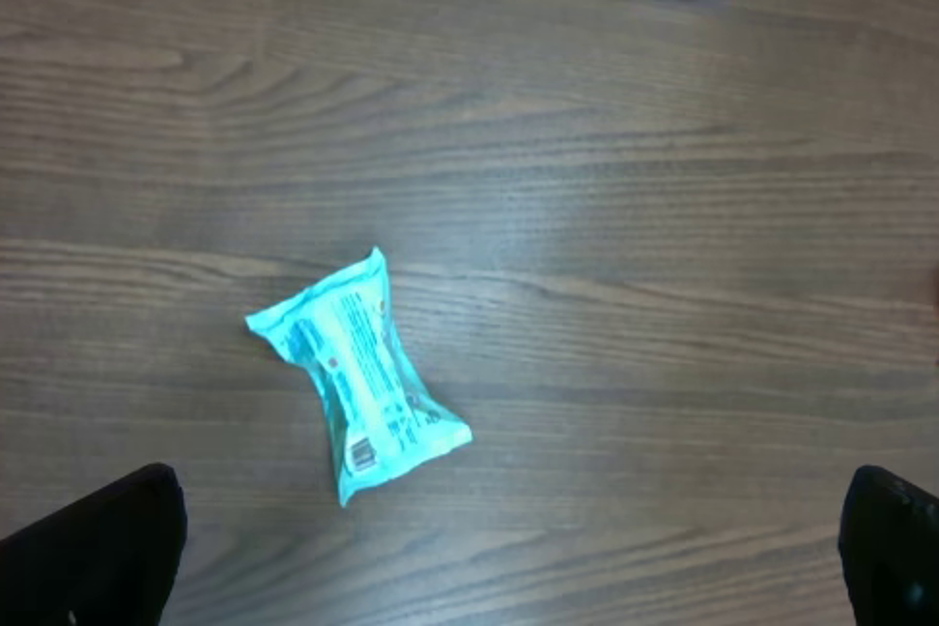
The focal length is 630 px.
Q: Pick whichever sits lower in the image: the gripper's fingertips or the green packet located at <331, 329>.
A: the gripper's fingertips
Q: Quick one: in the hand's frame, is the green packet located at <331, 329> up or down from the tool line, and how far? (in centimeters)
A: 10.7 cm down
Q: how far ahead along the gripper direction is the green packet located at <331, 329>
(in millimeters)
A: 232 mm
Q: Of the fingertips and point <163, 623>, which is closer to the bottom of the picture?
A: point <163, 623>
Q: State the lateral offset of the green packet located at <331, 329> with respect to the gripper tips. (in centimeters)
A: 9.5 cm left
